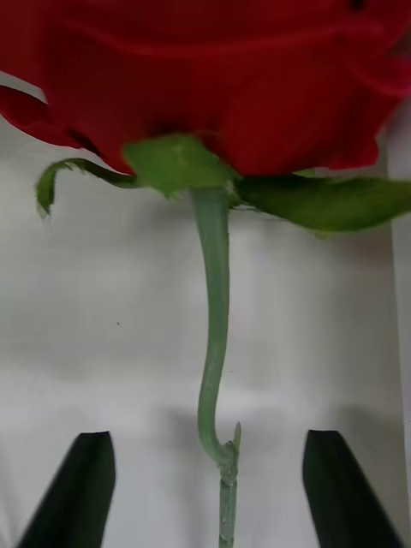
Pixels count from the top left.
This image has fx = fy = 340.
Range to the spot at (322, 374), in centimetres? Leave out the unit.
11.7

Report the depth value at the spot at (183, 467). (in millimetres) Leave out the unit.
133

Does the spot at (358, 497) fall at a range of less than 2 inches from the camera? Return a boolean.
False

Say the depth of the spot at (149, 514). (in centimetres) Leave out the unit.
14.1

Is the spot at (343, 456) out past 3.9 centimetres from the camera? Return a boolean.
True

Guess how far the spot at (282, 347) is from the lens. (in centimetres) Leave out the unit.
11.5

